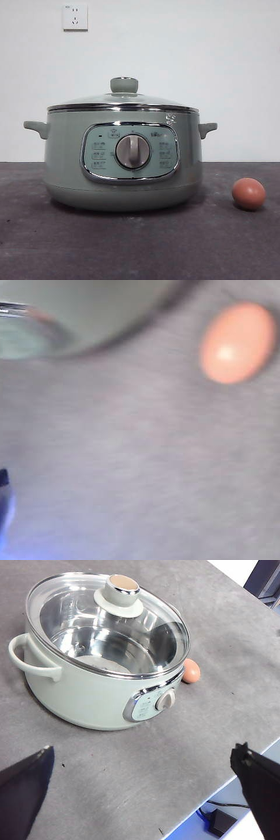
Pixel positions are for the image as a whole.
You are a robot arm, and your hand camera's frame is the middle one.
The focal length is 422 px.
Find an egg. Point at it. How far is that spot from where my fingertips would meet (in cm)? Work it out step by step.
Where the fingertips would meet: pixel (160, 480), depth ~ 13.4 cm
Egg: pixel (237, 342), depth ~ 28.2 cm
Forward = object depth - fingertip depth = 28.2 - 13.4 = 14.8 cm
Right of the fingertips ~ 5.1 cm
Down from the fingertips ~ -6.3 cm
Distance = sqrt(forward**2 + right**2 + down**2) = sqrt(14.8**2 + 5.1**2 + (-6.3)**2) = 16.9 cm
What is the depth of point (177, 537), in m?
0.30
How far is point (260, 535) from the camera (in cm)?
28.2
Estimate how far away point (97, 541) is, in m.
0.31
